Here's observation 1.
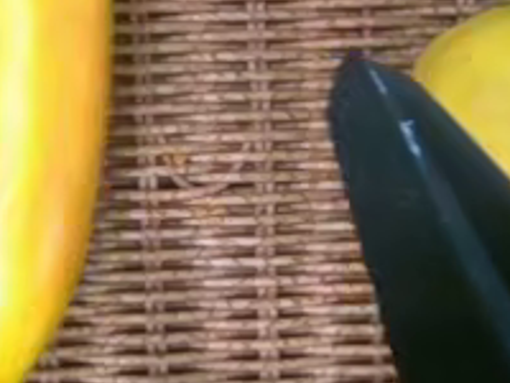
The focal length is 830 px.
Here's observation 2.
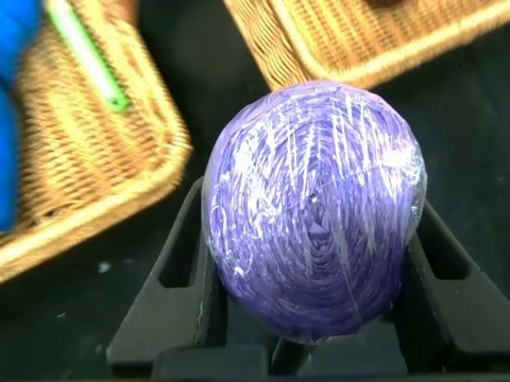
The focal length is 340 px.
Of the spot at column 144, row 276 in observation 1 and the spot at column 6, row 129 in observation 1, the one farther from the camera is the spot at column 144, row 276 in observation 1.
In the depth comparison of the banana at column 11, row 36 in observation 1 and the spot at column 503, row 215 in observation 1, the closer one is the spot at column 503, row 215 in observation 1.
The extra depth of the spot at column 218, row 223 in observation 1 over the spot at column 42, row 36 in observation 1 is 5.1cm.
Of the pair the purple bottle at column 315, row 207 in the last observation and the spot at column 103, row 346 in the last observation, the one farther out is the spot at column 103, row 346 in the last observation.
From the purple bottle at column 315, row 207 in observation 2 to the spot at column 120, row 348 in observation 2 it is 4.9cm.
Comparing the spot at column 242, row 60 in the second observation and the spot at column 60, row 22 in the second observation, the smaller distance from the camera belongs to the spot at column 60, row 22 in the second observation.
